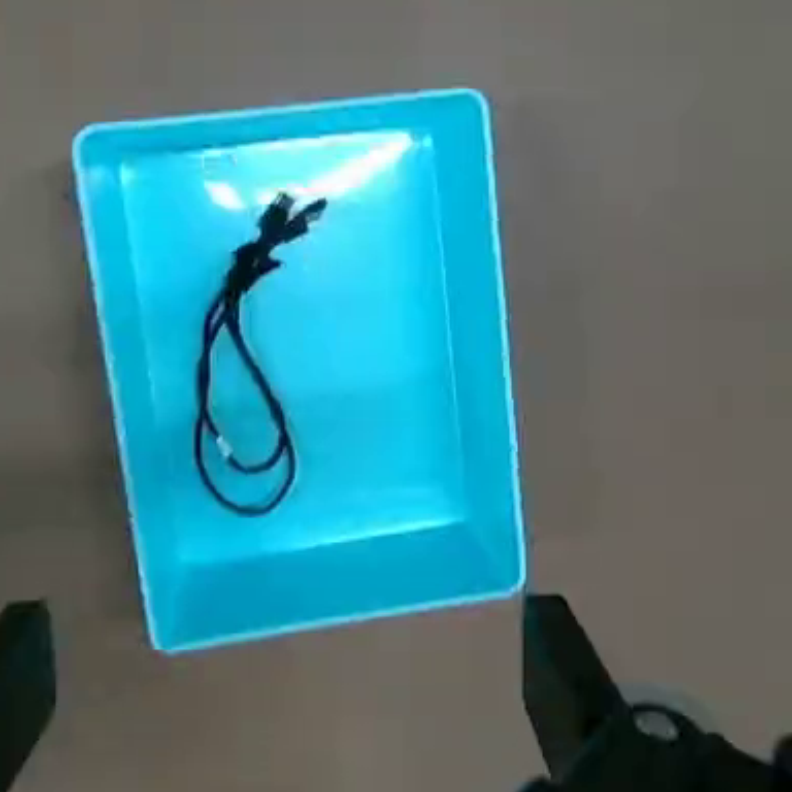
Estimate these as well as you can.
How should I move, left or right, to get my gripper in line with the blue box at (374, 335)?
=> right
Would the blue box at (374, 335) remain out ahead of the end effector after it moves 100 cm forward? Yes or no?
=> no
